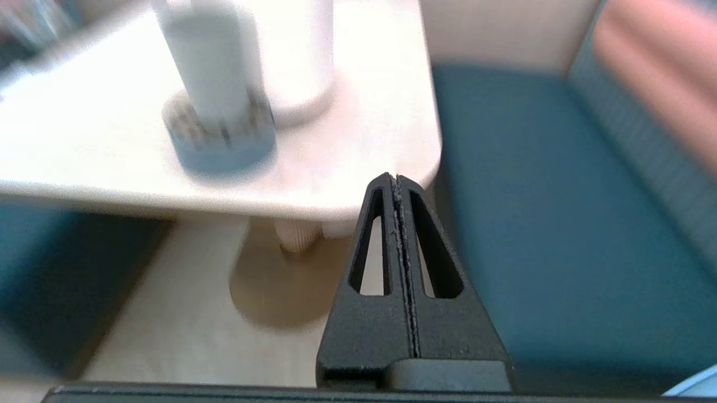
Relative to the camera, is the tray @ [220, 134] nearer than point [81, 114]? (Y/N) Y
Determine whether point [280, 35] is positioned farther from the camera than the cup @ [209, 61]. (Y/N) Y
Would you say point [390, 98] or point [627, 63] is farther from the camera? point [627, 63]
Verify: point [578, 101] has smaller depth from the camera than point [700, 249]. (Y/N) N
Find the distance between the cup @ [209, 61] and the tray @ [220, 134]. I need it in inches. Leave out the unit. 3.0
